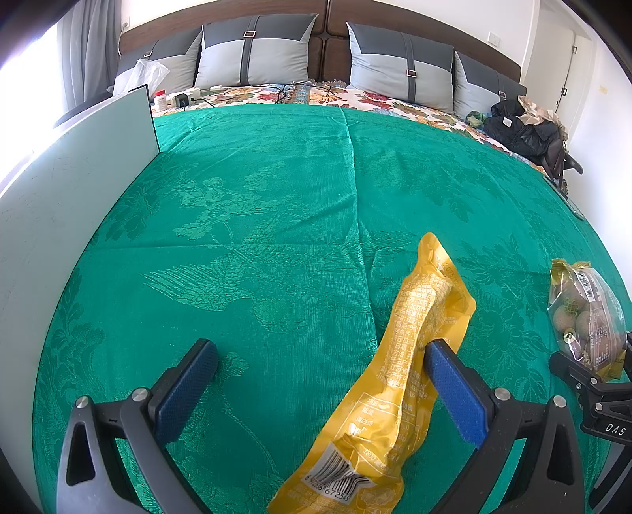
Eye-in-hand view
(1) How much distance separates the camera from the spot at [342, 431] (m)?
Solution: The camera is 0.079 m from the spot at [342, 431].
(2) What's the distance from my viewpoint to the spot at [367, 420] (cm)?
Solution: It's 7.8 cm away.
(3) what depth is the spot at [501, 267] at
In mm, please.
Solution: I'd say 168 mm.
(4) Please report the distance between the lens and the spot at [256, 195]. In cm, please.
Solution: It's roughly 19.0 cm from the lens.
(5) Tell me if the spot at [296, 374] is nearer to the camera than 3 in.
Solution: no
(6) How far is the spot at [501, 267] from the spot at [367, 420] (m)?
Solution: Around 0.177 m.
